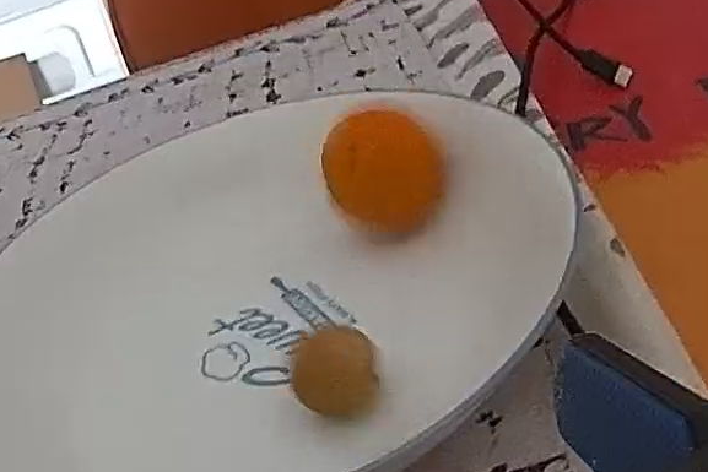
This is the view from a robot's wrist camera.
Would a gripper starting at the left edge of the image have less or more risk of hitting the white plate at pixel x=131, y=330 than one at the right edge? more
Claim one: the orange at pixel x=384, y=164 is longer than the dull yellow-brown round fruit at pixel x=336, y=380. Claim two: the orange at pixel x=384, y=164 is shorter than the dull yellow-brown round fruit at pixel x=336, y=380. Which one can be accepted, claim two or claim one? claim one
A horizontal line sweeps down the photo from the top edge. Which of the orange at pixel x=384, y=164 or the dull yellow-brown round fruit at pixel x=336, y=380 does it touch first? the orange
